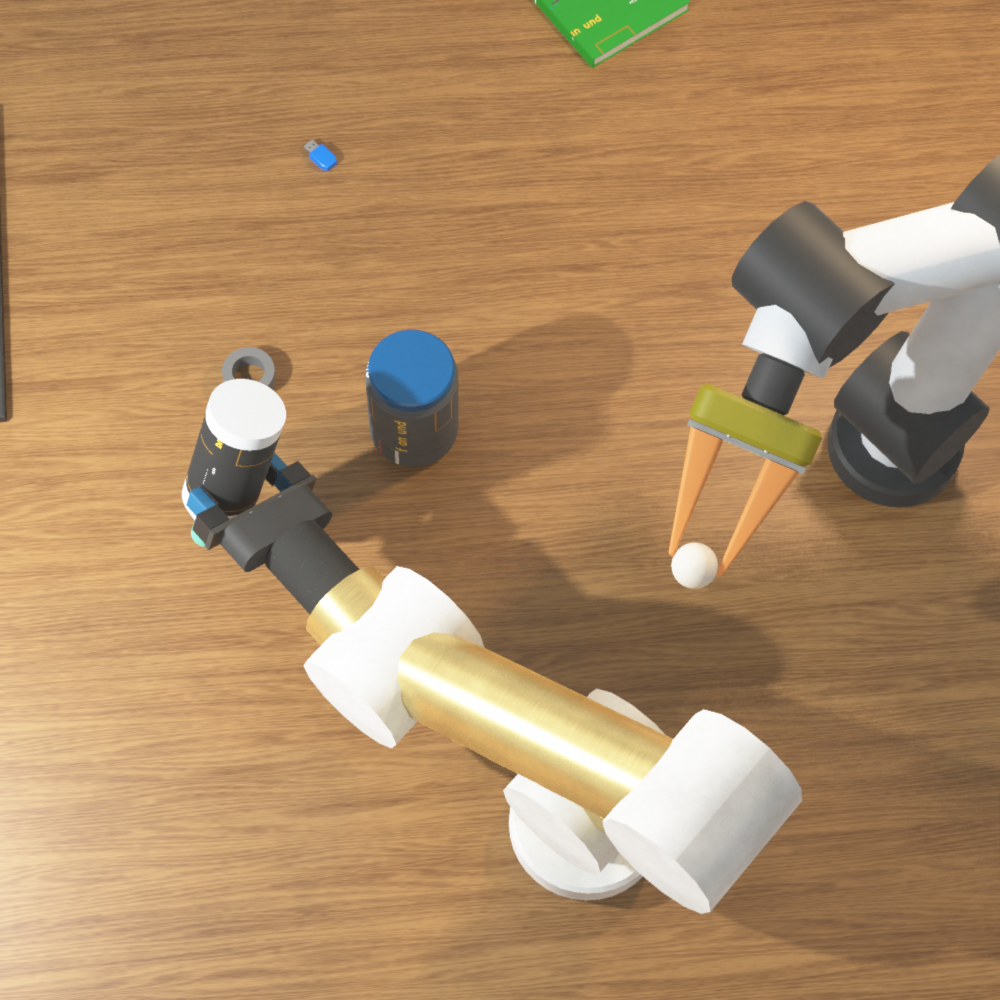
Give me the range from the camera to the bottle located at (235,445). Measure in meters. Digits only.
1.79

Could you estimate how far the ball located at (694,565) is from the camera in meters? Digits only.
1.80

Taking depth into account, what's the distance between the plug located at (321,155) and the ball located at (694,565) in meters? Digits only.
0.66

Let me know the depth of the plug located at (321,155). Measure in meters. Digits only.
2.17

the depth at the jar located at (412,397) in meters? Digits only.
1.92

Camera distance of the surface at (766,363) in meters? Digits only.
1.79

